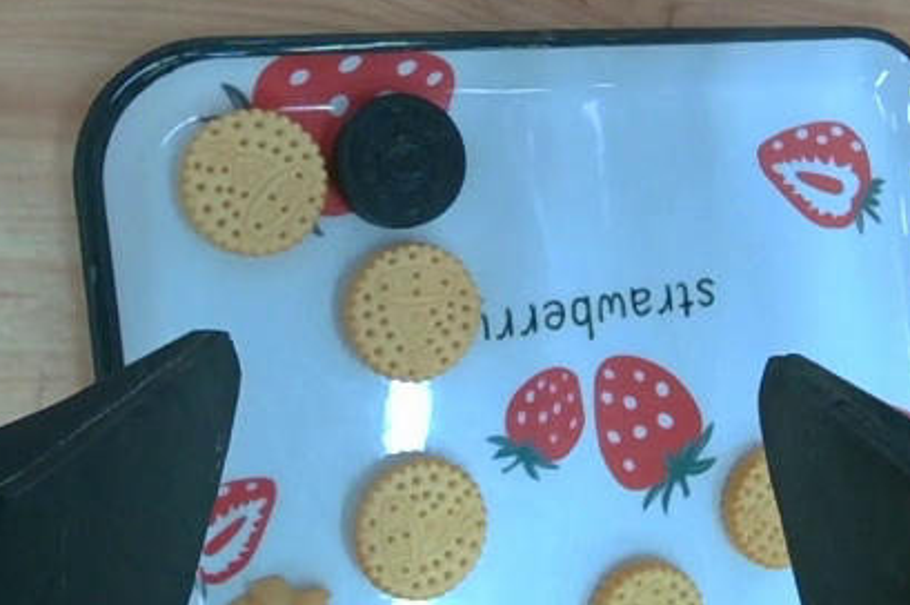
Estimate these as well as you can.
Which of the image's two halves, right or left, should you print if you want the golden cookie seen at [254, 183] in the print?
=> left
Taking x to grow rightward, would the offset dx = x_object - x_centre for the golden cookie be positive or negative?
=> negative
